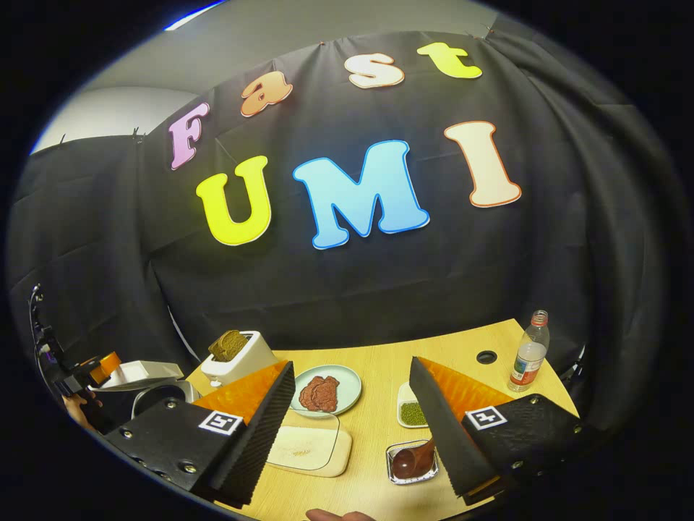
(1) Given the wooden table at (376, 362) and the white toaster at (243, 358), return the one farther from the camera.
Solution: the wooden table
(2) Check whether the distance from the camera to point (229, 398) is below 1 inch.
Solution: No.
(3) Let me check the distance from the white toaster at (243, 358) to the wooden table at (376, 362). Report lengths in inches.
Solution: 14.1 inches
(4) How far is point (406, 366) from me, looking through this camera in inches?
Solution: Roughly 20.9 inches.
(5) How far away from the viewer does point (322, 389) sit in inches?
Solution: Roughly 19.4 inches.
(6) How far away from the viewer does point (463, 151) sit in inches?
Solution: I'd estimate 20.9 inches.
